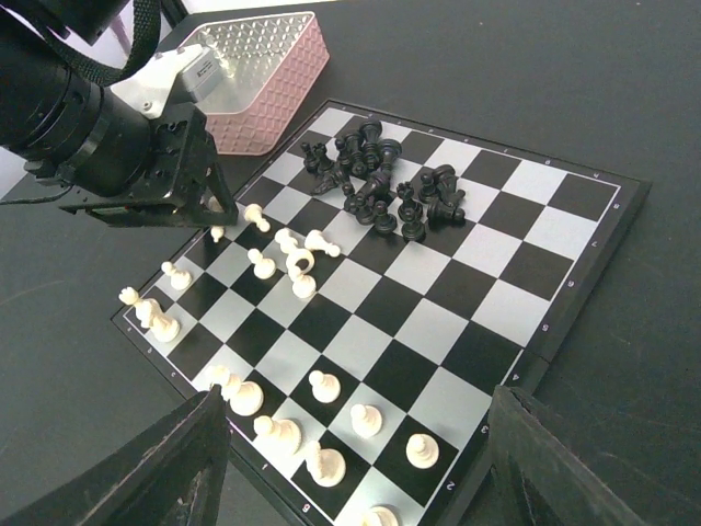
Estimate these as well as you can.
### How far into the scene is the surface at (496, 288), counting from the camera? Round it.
25 centimeters

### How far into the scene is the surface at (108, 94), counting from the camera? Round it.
23 centimeters

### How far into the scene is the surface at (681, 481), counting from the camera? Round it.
19 centimeters

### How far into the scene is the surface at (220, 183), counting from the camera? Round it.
31 centimeters

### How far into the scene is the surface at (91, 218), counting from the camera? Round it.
44 centimeters

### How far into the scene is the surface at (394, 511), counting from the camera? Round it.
20 centimeters

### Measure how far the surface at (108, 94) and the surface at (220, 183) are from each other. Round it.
9 centimeters

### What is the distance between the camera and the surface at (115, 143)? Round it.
23 centimeters

